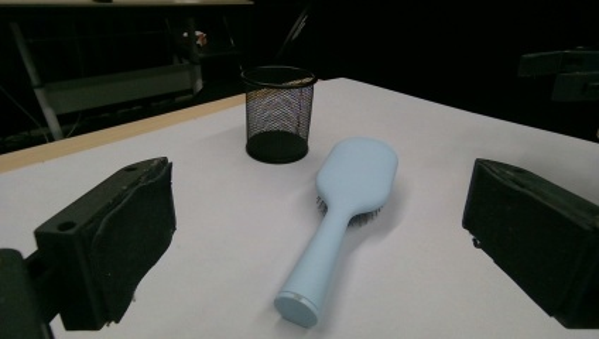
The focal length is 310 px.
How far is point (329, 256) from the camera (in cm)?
22.0
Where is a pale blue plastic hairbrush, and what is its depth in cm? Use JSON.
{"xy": [356, 173], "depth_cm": 29.6}
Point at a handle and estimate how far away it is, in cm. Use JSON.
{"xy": [300, 297], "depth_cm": 18.9}
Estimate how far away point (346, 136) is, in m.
0.46
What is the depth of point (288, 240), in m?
0.27
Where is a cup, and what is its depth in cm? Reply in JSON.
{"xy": [283, 110], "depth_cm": 34.5}
